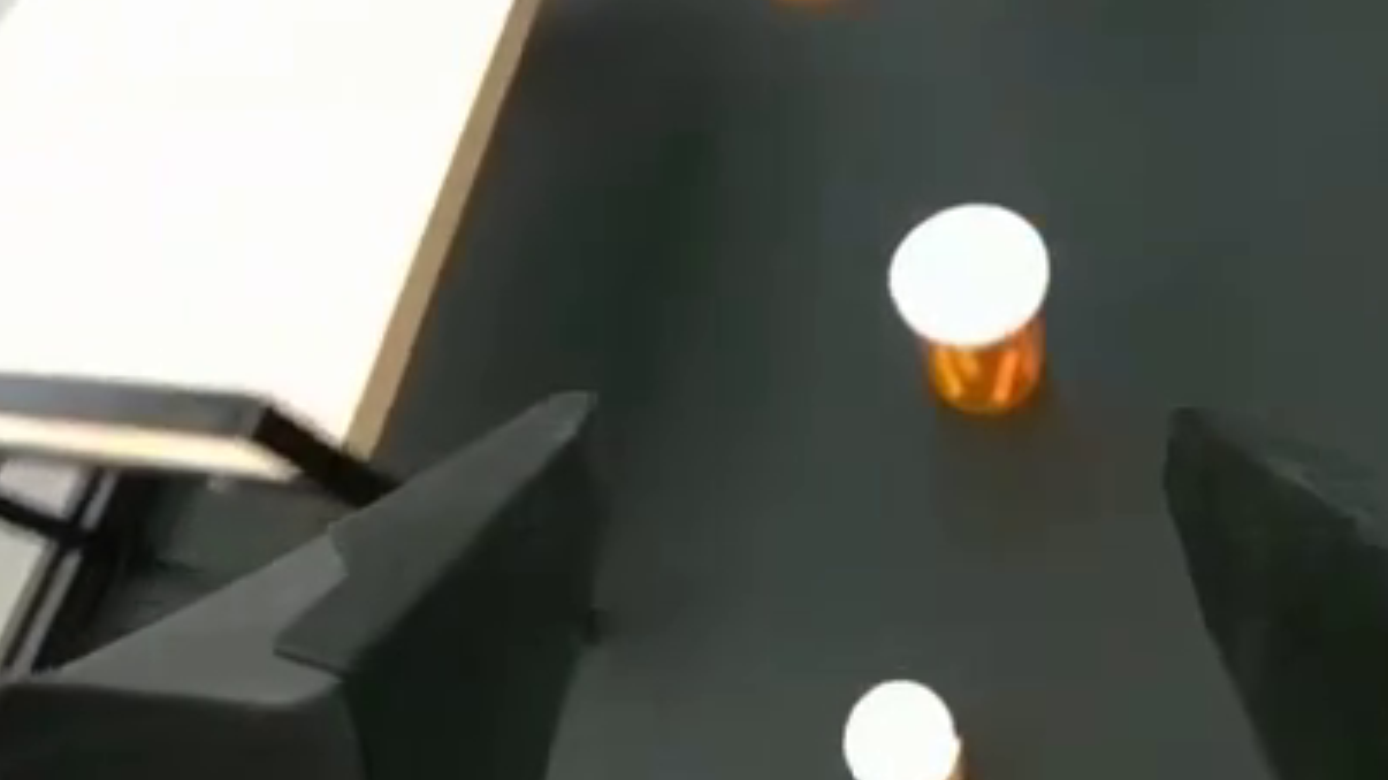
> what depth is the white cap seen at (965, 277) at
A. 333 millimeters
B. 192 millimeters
A
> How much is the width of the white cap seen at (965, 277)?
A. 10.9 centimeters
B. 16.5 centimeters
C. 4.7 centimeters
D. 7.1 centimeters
C
